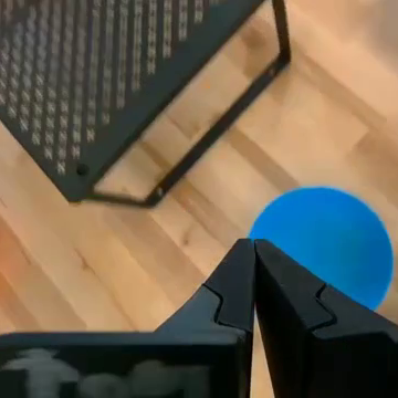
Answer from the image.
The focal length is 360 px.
<question>How far should the hand move laterally to line up with the blue bowl at column 333, row 246?</question>
<answer>8.9 centimeters to the right.</answer>
<question>Give me the range from the camera to the blue bowl at column 333, row 246.</question>
<answer>33.7 centimeters.</answer>
